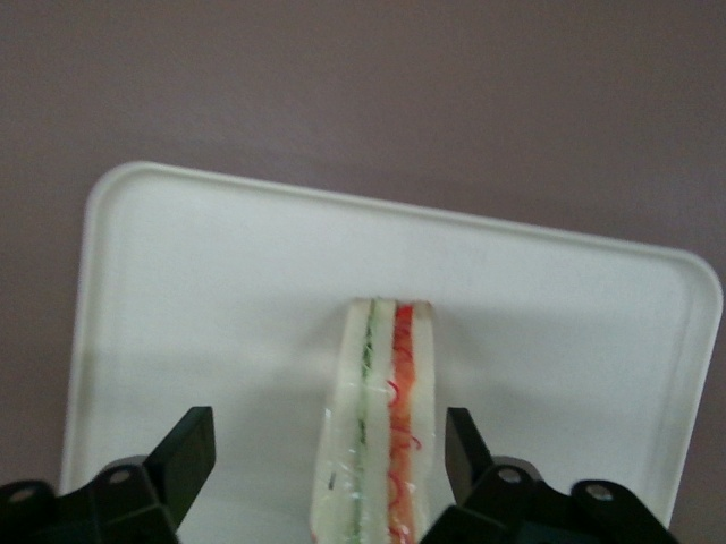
Operator: i need the depth for the sandwich near (380, 425)
I need it in centimeters. Format: JSON
Robot: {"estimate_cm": 20.9}
Operator: i need the depth for pixel (381, 268)
I need it in centimeters. Format: JSON
Robot: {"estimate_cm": 26.3}
Operator: i need the depth for pixel (408, 129)
I need it in centimeters. Format: JSON
Robot: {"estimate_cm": 25.6}
